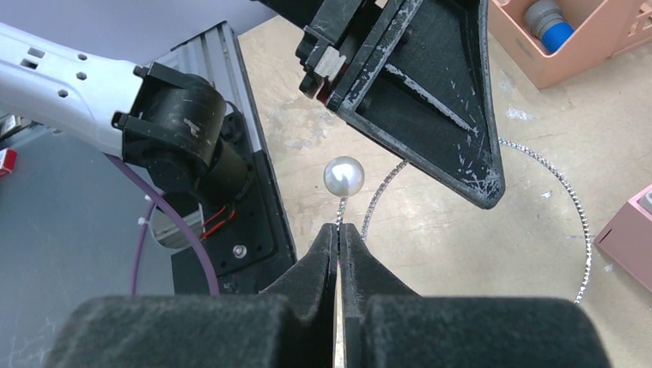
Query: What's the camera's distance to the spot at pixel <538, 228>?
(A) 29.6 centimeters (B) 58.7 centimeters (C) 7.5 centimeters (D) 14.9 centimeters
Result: A
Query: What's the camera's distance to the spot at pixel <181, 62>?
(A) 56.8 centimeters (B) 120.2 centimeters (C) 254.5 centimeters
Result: A
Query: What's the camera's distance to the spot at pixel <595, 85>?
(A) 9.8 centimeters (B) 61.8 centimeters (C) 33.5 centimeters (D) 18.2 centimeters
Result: C
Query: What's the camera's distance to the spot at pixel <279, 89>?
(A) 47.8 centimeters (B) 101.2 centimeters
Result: A
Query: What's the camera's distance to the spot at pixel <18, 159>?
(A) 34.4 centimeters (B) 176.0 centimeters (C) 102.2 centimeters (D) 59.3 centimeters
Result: D
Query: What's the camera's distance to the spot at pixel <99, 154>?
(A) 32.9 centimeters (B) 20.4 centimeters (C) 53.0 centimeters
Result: C
